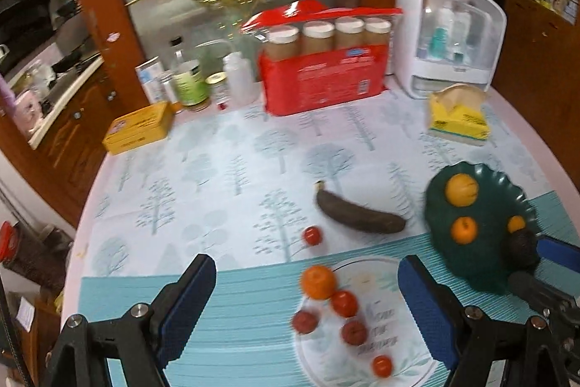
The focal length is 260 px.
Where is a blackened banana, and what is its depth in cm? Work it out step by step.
Location: (360, 212)
Opposite edges: (314, 195), (398, 232)
Apparent span = √((398 - 314)² + (232 - 195)²) = 92 px
Real span ≈ 13.2 cm
Depth = focal length · real span / apparent span = 260 · 13.2 / 92 = 37.3 cm
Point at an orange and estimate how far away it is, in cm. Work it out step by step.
Location: (318, 281)
Opposite edges: (299, 282), (336, 282)
Apparent span = 336 - 299 = 37 px
Real span ≈ 4.4 cm
Depth = focal length · real span / apparent span = 260 · 4.4 / 37 = 30.9 cm
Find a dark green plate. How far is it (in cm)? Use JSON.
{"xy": [484, 265], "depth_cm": 29.5}
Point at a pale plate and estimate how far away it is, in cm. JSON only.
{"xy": [410, 379], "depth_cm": 22.7}
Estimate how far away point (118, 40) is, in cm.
44.7
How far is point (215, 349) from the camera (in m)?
0.267
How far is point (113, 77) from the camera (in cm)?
52.7
